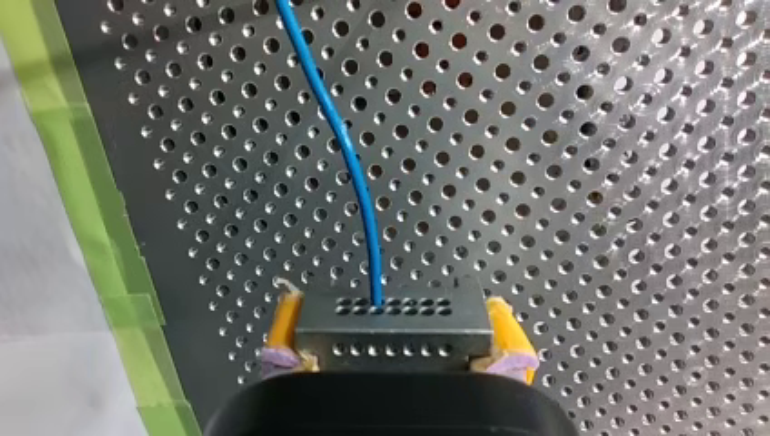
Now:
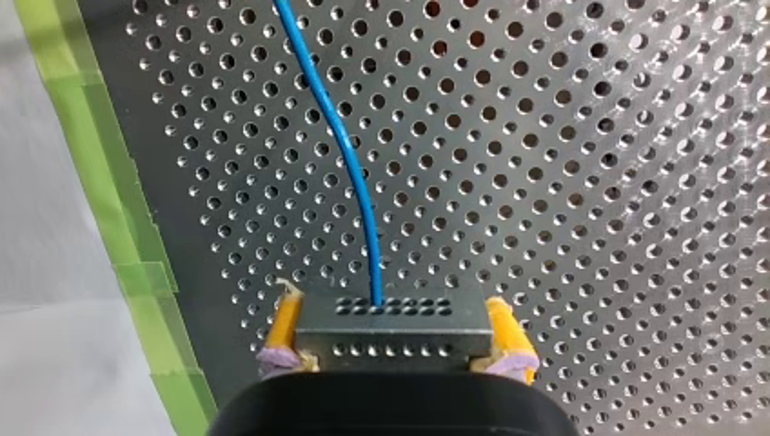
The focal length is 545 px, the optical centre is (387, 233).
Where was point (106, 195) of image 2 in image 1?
[92, 227]
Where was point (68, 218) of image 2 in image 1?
[53, 250]
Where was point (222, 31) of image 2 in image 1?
[212, 66]
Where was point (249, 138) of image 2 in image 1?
[239, 173]
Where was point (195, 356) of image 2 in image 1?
[182, 389]
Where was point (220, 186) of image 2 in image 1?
[209, 218]
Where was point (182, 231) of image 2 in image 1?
[169, 263]
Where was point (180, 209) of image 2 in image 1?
[168, 242]
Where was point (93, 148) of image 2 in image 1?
[80, 180]
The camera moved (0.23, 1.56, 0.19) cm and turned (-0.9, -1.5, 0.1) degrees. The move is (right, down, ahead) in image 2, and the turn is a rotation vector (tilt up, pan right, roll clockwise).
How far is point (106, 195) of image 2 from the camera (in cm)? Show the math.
Match in image 1: (92, 227)
Lens distortion: small
Without the rotation = (92, 227) rotated by (0.9, 1.5, -0.1) degrees = (110, 219)
Parallax in y = 219 - 195 = 24 px
Pixels from centre = 219 - 233 = -14 px
Depth = (focal length * move down - pixels from centre * move ahead) / parallax = (545 * 1.56 - (-14) * 0.19) / 24 = (850.2 - (-2.66)) / 24 = 852.86 / 24 = 35.5 cm
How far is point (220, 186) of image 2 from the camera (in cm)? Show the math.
Match in image 1: (209, 218)
Lens distortion: small
Without the rotation = (209, 218) rotated by (0.9, 1.5, -0.1) degrees = (225, 210)
Parallax in y = 210 - 186 = 24 px
Pixels from centre = 210 - 233 = -23 px
Depth = (focal length * move down - pixels from centre * move ahead) / parallax = (545 * 1.56 - (-23) * 0.19) / 24 = (850.2 - (-4.37)) / 24 = 854.57 / 24 = 35.6 cm
